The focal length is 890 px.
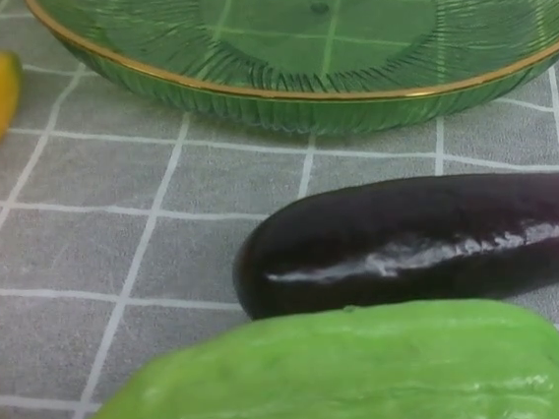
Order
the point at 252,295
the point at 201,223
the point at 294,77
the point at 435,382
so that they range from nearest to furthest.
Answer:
1. the point at 435,382
2. the point at 252,295
3. the point at 201,223
4. the point at 294,77

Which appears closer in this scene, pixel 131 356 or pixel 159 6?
pixel 131 356

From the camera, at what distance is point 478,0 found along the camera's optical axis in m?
0.408

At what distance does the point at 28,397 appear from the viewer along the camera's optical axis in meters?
0.258

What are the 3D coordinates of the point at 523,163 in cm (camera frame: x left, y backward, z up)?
(-9.1, -32.5, 1.7)

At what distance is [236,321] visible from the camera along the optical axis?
0.898 feet

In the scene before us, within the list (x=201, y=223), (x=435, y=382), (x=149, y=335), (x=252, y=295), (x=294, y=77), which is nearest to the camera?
(x=435, y=382)

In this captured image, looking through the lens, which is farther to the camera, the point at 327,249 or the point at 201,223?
the point at 201,223

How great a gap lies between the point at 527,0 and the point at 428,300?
0.218 meters

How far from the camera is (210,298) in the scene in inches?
11.07

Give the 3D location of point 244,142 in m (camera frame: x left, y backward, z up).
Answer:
(0.013, -0.339, 0.025)

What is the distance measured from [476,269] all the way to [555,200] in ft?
0.115

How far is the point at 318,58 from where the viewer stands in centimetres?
37.9

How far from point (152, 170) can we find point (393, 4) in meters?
0.152

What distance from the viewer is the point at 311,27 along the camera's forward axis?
39.8cm

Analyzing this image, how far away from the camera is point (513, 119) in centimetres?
34.5

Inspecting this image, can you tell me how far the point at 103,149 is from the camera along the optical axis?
0.338m

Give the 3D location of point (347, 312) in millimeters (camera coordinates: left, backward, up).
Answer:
(-17, -218, -25)

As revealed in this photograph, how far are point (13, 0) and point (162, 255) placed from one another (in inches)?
7.00

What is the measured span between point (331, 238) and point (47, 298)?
94 mm

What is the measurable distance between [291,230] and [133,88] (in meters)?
0.111

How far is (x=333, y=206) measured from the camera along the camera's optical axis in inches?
10.04

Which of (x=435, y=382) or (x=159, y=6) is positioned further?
(x=159, y=6)
